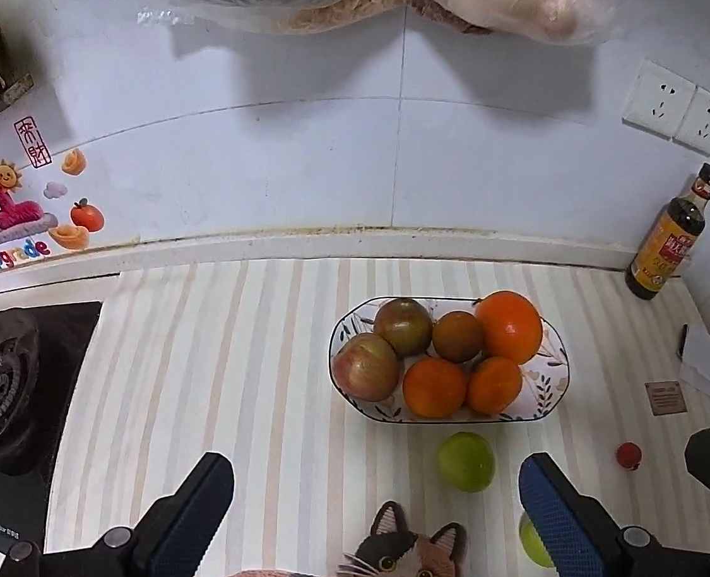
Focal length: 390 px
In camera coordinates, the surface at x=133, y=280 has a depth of 52 centimetres.
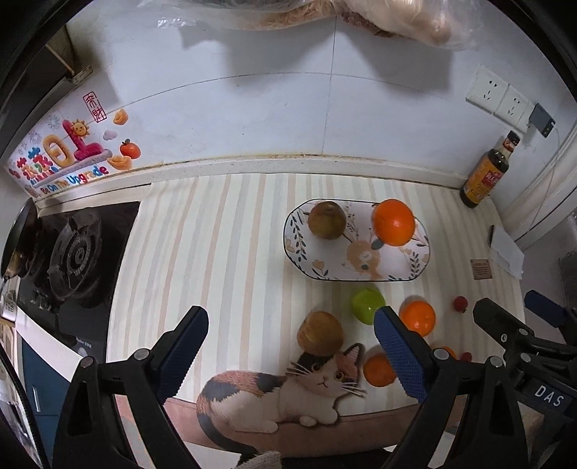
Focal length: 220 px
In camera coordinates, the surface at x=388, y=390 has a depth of 28 centimetres.
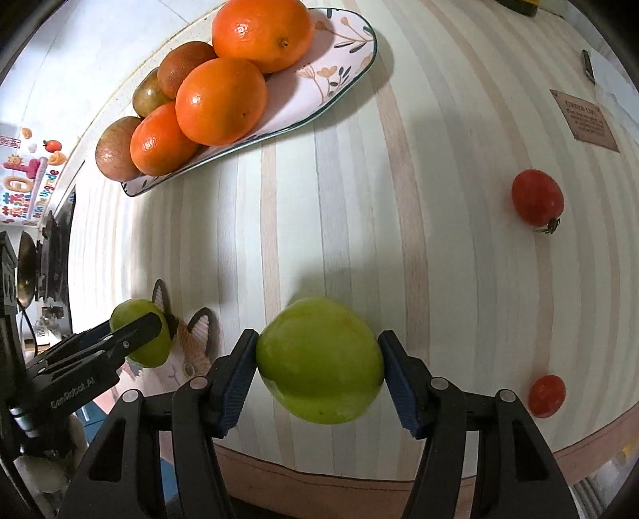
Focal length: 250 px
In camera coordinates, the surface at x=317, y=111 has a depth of 11 centimetres.
